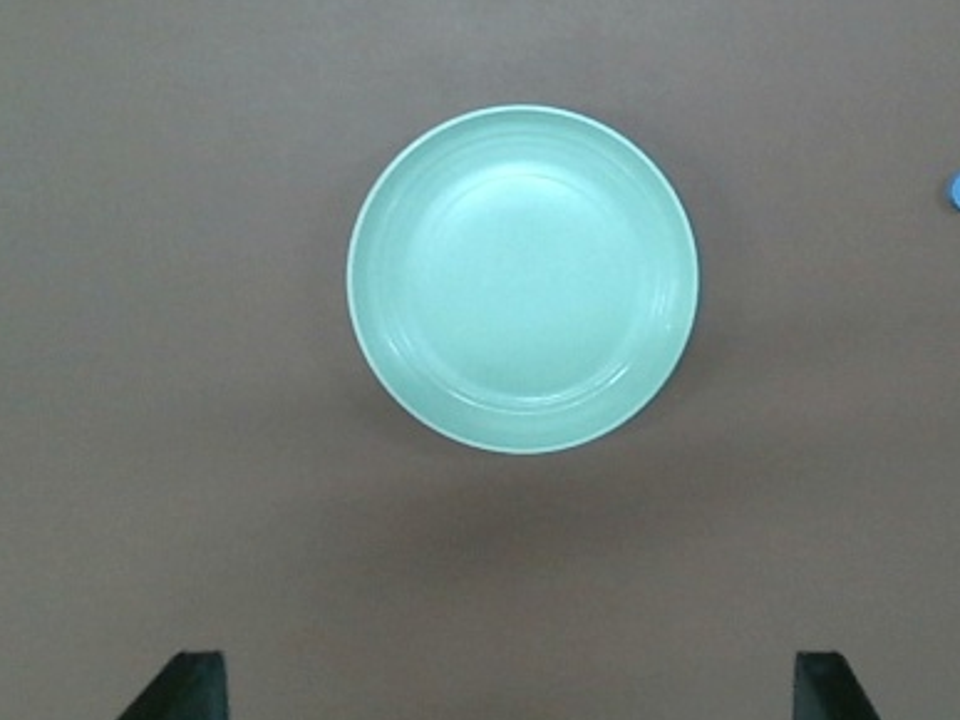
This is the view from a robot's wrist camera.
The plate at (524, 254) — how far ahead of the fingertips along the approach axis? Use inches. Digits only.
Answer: 15.9
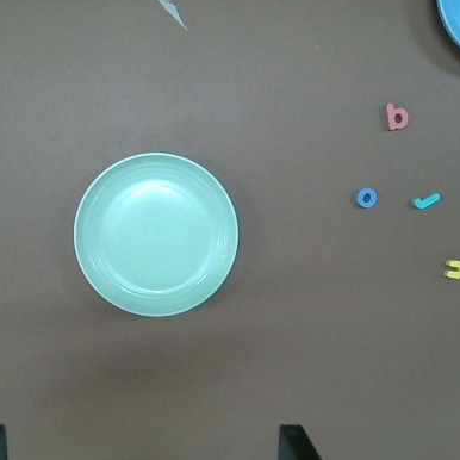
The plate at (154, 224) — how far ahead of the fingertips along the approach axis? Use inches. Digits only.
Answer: 16.4
